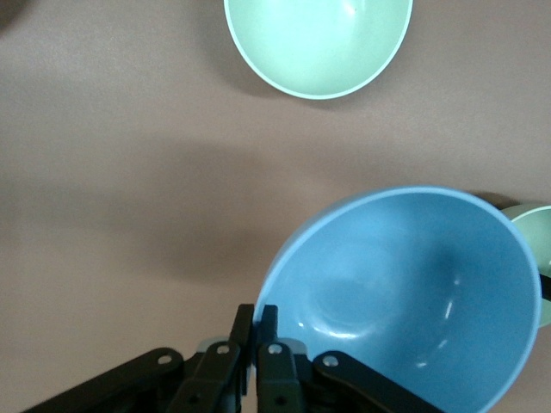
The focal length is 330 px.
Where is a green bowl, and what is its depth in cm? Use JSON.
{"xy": [316, 49], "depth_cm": 28.4}
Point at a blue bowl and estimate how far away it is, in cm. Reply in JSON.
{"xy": [414, 280], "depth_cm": 18.7}
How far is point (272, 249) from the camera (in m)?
0.341
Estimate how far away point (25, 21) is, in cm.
26.5
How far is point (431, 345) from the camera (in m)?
0.182
